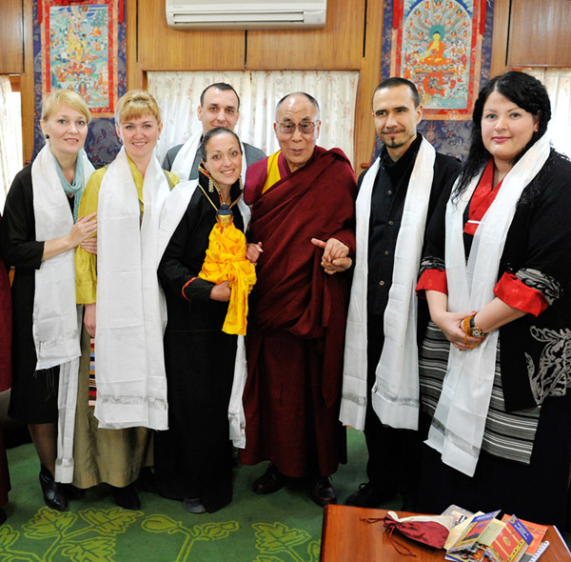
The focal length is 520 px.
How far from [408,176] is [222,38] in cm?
263

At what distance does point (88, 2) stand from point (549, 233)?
4.06 m

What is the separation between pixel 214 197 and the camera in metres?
2.02

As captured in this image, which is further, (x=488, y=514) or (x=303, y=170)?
(x=303, y=170)

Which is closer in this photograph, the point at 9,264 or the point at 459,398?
the point at 459,398

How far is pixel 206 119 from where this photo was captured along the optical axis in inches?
106

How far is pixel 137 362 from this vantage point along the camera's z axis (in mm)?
2016

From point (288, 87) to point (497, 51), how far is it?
1.54 metres

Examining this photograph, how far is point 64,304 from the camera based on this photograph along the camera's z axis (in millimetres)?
2020

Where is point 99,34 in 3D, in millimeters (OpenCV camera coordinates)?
(-1469, -1943, 4125)

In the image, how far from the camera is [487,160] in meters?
1.71

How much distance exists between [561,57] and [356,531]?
3.79 m

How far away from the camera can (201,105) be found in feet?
9.01

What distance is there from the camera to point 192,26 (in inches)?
155

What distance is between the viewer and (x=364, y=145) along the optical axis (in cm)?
396

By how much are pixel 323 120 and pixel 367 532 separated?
325 cm

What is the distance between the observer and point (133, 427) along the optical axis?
218 centimetres

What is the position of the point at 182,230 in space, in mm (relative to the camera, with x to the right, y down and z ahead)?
(-395, -191, 1997)

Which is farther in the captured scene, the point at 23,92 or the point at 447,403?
the point at 23,92

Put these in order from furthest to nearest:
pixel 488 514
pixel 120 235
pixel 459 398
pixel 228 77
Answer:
pixel 228 77
pixel 120 235
pixel 459 398
pixel 488 514

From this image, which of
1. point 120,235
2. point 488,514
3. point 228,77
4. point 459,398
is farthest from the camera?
point 228,77

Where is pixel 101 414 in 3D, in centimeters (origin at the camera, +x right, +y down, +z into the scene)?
(-71, 52, 202)

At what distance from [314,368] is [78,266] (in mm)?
1014
